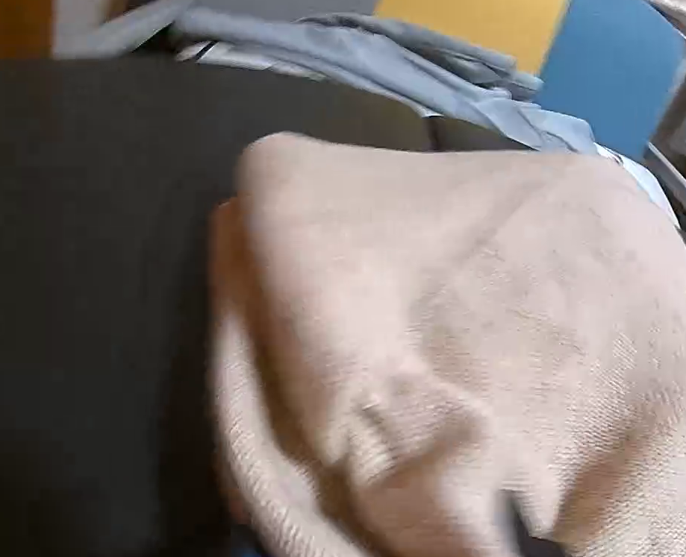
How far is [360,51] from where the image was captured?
70.7 cm

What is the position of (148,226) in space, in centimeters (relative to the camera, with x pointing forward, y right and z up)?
(24.1, -10.9, 3.3)

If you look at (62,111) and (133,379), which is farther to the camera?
(62,111)

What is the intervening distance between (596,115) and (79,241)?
104.4cm

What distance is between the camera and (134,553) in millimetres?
122

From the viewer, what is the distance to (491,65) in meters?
0.75

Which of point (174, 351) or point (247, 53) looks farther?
point (247, 53)

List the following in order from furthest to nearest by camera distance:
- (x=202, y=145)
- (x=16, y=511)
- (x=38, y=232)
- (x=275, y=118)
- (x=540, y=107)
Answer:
(x=540, y=107), (x=275, y=118), (x=202, y=145), (x=38, y=232), (x=16, y=511)

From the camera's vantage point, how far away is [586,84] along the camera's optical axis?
86.0 centimetres

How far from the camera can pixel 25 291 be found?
18.9 cm

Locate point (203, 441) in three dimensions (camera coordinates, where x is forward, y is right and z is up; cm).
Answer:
(16.0, -5.4, -5.9)

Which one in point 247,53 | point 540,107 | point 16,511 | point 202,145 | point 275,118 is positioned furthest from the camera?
point 540,107

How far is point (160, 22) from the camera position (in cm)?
67.3

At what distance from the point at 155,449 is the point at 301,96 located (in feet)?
1.20

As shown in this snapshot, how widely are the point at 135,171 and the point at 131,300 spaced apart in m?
0.12

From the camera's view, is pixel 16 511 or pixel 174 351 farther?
pixel 174 351

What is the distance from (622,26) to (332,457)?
1.13 metres

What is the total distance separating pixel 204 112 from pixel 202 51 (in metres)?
0.42

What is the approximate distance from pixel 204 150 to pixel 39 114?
0.18 m

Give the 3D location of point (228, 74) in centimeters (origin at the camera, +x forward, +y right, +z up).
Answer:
(43.5, -12.1, 21.6)

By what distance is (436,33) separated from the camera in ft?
2.56

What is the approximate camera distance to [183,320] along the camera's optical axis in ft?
0.66

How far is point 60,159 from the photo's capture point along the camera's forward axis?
274 millimetres
